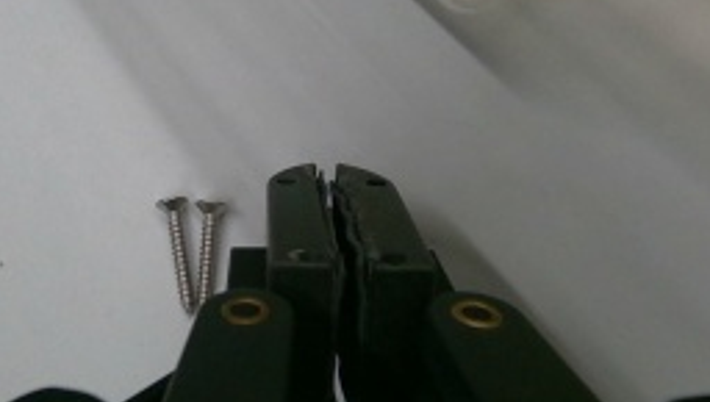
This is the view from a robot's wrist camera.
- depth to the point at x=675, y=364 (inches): 4.8
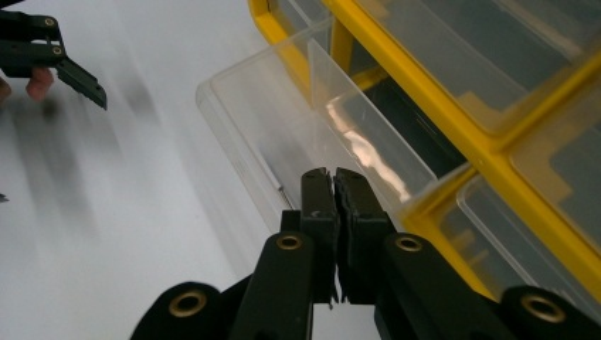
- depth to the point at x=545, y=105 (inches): 4.1
